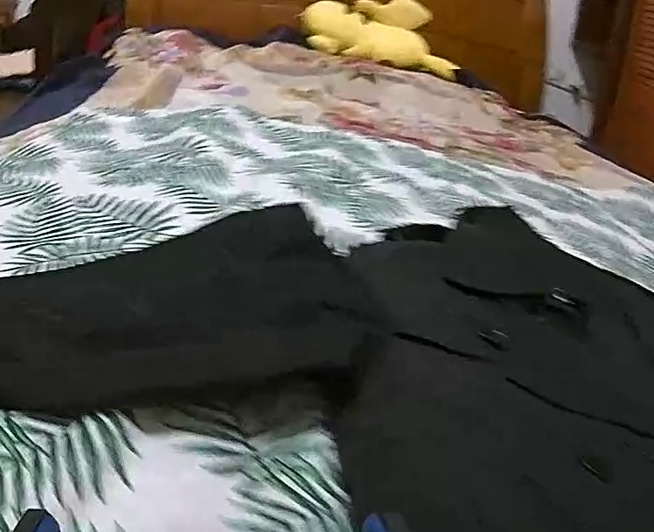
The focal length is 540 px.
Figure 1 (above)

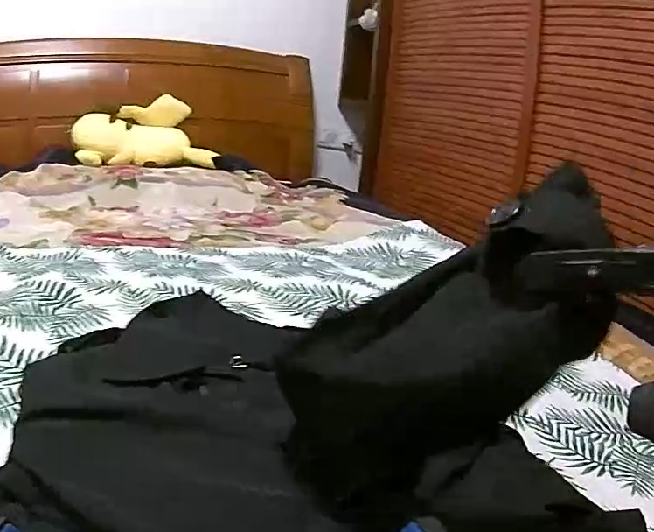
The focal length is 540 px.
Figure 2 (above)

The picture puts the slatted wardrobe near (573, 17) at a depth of 1.009 m.
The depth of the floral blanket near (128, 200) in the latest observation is 1.326 m.
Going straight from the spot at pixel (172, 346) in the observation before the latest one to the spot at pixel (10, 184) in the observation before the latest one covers 0.323 m.
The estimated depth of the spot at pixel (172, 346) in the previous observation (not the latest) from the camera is 0.259 m.
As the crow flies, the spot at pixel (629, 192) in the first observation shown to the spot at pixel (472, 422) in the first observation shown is 0.862 m.
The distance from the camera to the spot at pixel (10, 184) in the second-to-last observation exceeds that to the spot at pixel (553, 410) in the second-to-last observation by 0.163 m.
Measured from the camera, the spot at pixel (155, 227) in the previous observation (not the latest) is 0.403 m away.
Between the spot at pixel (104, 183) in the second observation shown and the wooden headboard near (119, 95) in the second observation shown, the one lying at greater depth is the wooden headboard near (119, 95) in the second observation shown.
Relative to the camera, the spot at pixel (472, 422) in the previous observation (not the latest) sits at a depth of 0.262 m.
